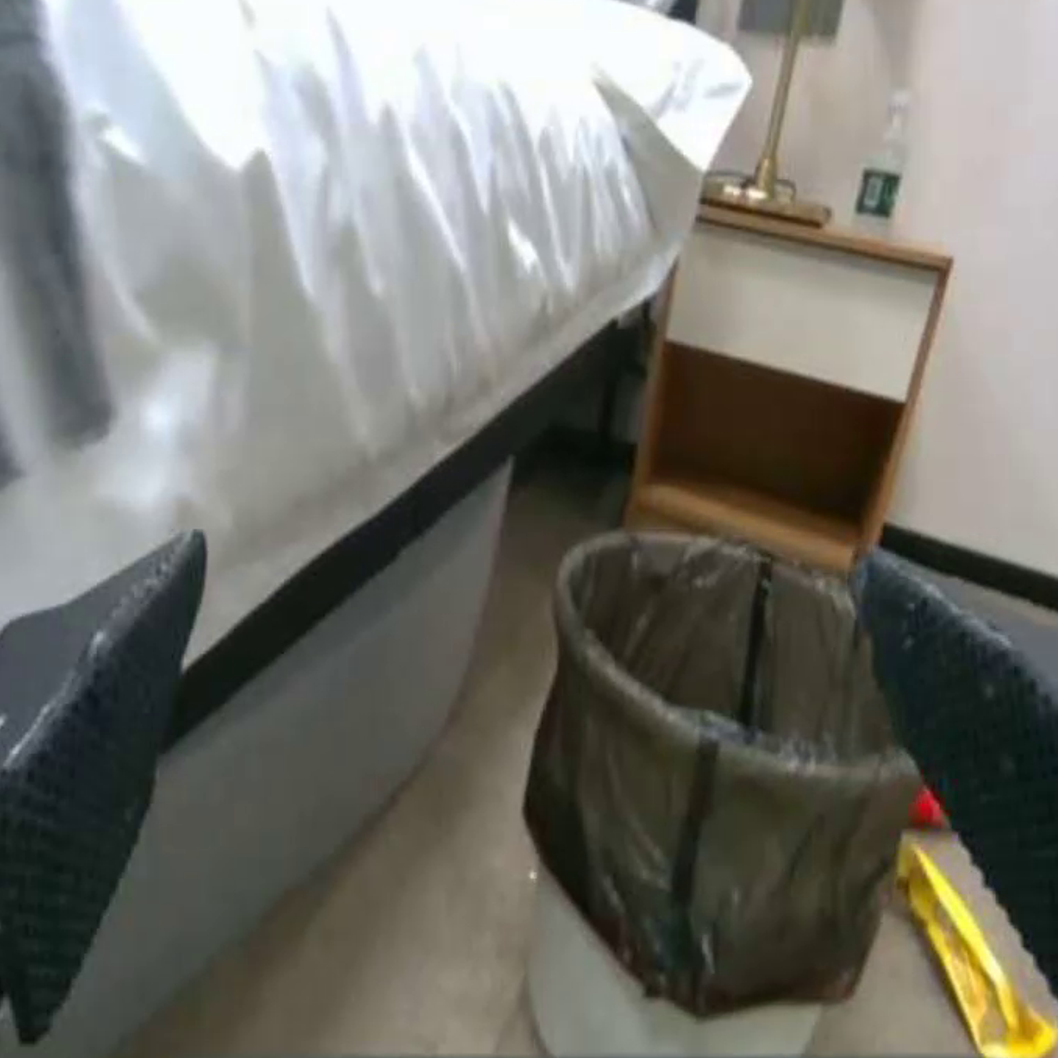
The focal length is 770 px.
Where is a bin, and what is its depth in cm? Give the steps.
Location: (709, 793)
Edge pixels: (532, 750), (907, 808)
Apparent size = √((907 − 532)² + (808 − 750)²) = 379 px
Actual size ≈ 21.1 cm
Depth = focal length × actual size / apparent size = 770 × 21.1 / 379 = 42.9 cm
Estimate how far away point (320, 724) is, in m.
0.604
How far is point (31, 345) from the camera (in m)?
0.244
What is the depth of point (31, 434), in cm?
24.8
